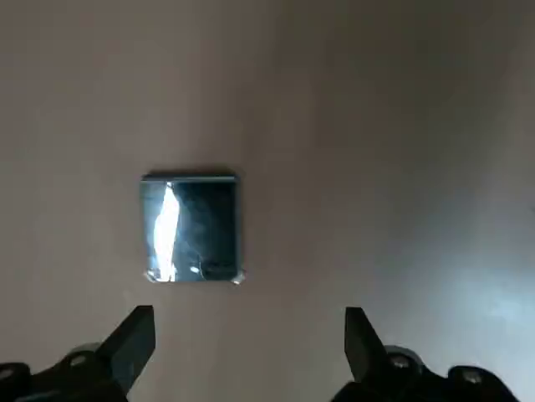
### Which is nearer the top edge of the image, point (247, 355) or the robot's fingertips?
the robot's fingertips

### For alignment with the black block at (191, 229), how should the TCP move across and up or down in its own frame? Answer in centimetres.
left 5.4 centimetres, up 2.0 centimetres

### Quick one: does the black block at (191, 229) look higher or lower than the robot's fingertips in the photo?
higher

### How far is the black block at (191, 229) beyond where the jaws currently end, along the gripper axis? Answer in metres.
0.097 metres

